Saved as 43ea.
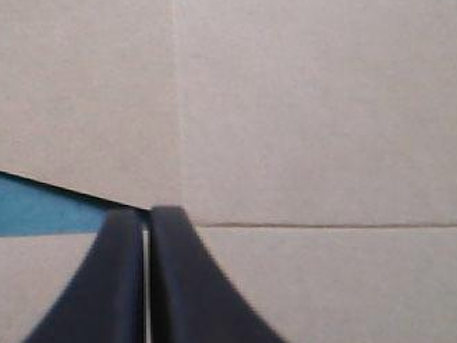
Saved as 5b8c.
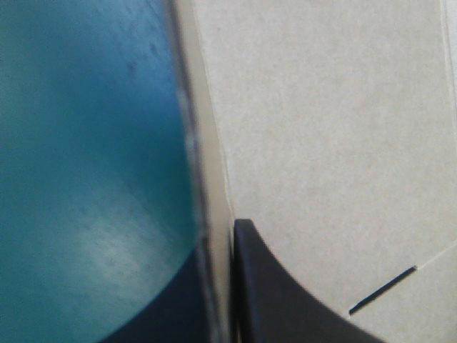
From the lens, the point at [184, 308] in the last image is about 2.7 inches away.
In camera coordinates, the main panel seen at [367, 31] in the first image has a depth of 12.2 inches.
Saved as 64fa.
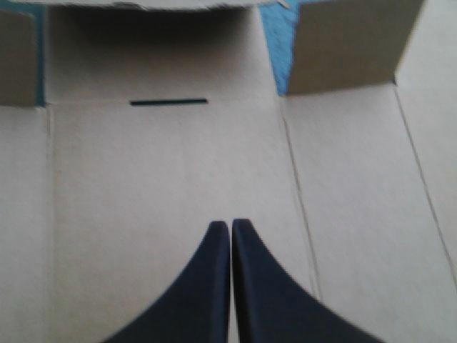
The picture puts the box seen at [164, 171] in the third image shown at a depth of 10.3 inches.
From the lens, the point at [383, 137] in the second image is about 9.2 inches away.
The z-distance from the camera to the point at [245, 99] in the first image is 11.1 inches.
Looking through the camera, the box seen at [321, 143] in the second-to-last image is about 9.1 inches away.
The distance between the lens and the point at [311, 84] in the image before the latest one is 8.9 inches.
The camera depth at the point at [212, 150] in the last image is 10.7 inches.
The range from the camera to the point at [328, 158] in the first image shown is 11.0 inches.
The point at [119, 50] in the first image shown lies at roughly 11.0 inches from the camera.
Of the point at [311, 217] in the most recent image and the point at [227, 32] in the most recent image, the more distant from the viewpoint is the point at [227, 32] in the most recent image.
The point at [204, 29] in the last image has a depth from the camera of 12.0 inches.
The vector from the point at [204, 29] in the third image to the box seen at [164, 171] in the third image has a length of 5.2 inches.
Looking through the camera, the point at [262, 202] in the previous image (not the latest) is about 9.1 inches away.
